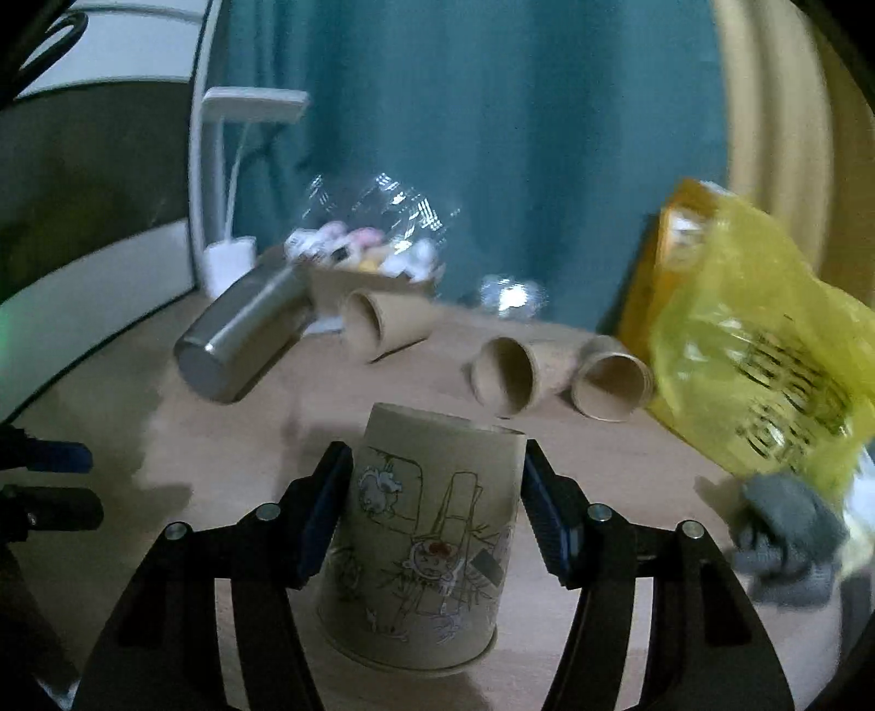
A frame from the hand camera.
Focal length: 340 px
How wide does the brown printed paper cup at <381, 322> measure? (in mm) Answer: about 62 mm
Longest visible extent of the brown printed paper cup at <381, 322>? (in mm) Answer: about 100 mm
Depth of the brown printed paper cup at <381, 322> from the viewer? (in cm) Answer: about 31.2 cm
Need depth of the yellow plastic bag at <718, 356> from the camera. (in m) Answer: about 0.249 m
